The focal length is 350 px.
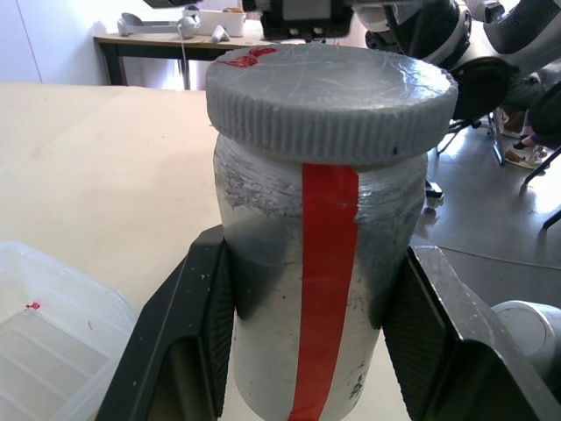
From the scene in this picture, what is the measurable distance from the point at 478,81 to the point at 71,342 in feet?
1.180

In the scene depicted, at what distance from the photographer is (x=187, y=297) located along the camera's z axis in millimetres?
64

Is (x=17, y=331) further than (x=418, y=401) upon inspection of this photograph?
Yes

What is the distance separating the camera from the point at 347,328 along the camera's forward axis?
7.5 centimetres

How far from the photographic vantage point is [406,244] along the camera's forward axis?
0.230ft

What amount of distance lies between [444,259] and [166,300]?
0.186 ft

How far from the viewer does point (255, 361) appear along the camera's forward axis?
0.087 metres

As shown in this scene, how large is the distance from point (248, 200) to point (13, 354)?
194 millimetres

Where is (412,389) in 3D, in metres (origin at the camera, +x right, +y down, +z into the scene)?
(0.027, 0.036, 0.070)

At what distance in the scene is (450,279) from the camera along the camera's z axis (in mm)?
67

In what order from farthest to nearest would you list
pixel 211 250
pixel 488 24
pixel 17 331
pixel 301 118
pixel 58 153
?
1. pixel 58 153
2. pixel 488 24
3. pixel 17 331
4. pixel 211 250
5. pixel 301 118

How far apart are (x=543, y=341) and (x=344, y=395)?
29.8 cm

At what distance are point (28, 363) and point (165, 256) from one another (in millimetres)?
101

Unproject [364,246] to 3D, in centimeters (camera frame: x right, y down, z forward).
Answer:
(1.5, 0.6, 6.3)

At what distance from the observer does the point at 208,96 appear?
0.211 ft

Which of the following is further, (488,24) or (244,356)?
(488,24)

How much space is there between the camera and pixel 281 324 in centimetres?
7.5

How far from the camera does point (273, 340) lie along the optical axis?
7.9cm

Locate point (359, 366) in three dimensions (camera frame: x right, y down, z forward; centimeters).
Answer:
(2.0, 3.9, 8.8)

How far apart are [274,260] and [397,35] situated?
27.0 cm

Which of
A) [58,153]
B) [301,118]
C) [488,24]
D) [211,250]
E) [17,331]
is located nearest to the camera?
[301,118]

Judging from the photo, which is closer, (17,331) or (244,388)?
(244,388)

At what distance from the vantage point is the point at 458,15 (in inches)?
10.54
